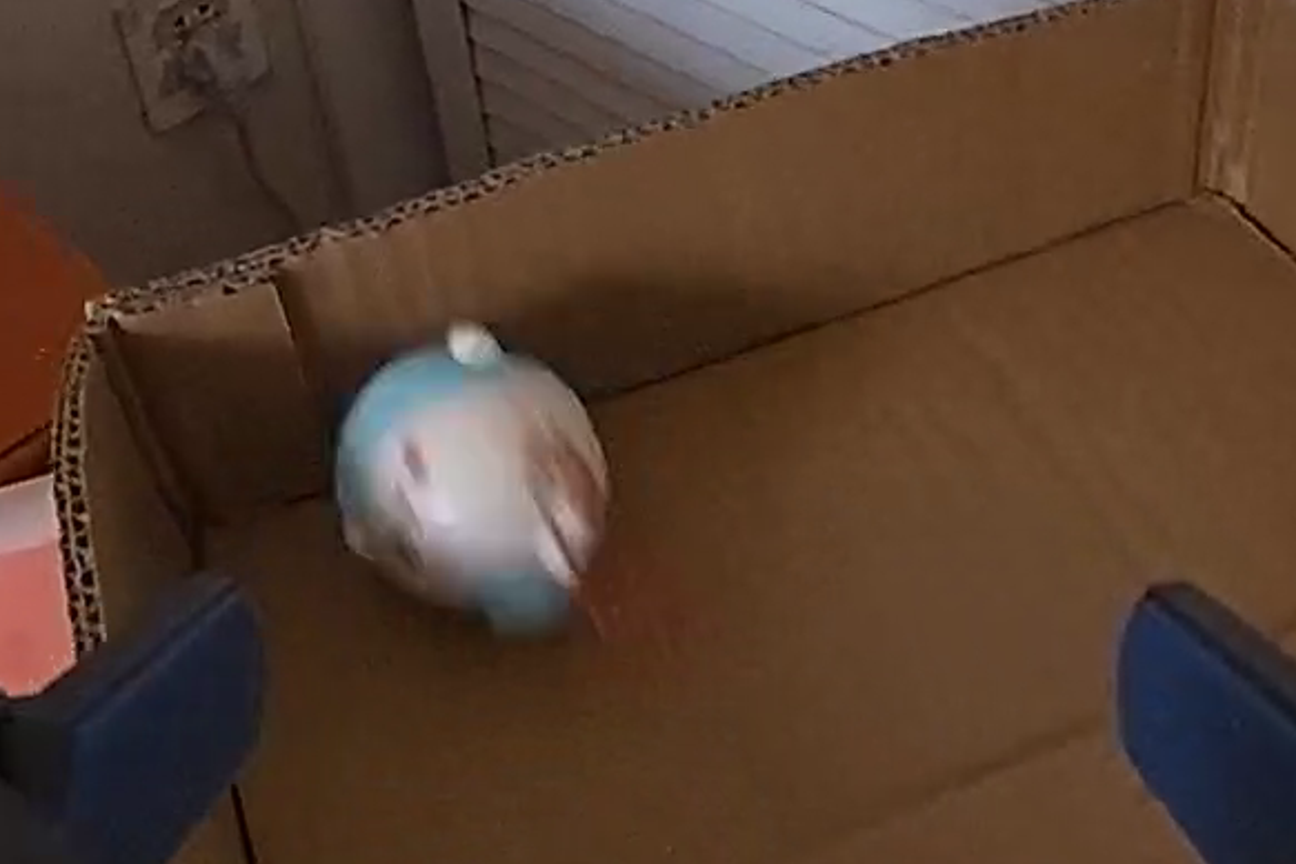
**Question:** With the gripper at the image centre, which of its sides is less likely to bump the cardboard box near (963, 340), left or right?
**Answer:** left

**Question:** Suppose the cardboard box near (963, 340) gets bumped leftward in the photo. Does that move it toward the centre?
**Answer:** yes

